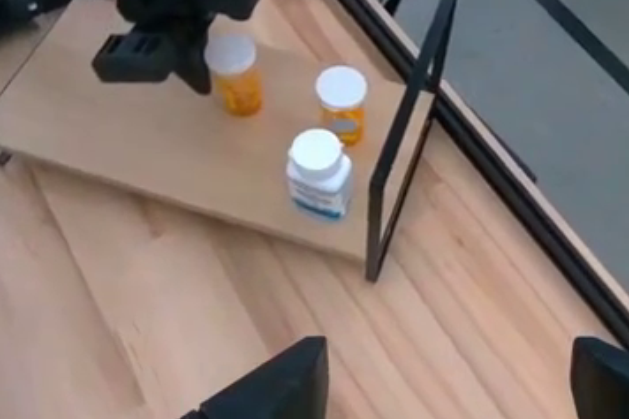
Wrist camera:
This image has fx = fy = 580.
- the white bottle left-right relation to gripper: left
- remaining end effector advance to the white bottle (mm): 351
